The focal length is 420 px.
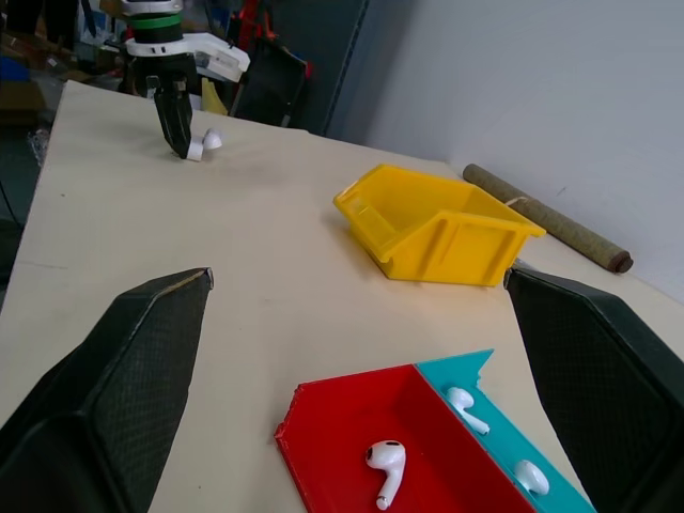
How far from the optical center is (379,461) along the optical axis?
0.668 feet

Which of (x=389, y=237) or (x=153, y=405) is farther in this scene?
(x=389, y=237)

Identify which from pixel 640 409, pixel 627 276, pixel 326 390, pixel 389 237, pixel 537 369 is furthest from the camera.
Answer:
pixel 627 276

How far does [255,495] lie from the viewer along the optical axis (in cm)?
18.4

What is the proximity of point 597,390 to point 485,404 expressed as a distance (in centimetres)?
22.8

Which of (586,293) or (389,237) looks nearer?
(586,293)

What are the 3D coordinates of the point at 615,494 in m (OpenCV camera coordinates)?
(0.044, 0.037, 0.064)

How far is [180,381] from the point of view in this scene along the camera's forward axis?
0.08 m

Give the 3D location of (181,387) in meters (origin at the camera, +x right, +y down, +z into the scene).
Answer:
(-0.031, 0.026, 0.083)

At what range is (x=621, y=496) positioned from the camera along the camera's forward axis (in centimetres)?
6.3

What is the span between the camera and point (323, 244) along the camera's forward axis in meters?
0.43

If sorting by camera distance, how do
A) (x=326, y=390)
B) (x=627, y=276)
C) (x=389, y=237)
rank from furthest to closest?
(x=627, y=276)
(x=389, y=237)
(x=326, y=390)

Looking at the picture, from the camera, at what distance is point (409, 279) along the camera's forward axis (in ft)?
1.35

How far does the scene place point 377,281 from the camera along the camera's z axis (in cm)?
39.8

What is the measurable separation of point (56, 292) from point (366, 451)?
0.21 metres

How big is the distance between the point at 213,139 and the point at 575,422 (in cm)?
48.1

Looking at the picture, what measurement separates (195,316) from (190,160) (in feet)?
1.51

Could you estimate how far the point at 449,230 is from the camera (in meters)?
0.38

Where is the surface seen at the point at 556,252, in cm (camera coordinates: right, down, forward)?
(38.1, -0.6, 71.6)

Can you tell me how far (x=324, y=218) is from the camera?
0.49 metres

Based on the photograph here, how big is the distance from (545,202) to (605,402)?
888mm

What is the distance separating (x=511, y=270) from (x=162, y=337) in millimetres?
79

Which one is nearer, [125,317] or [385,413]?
[125,317]
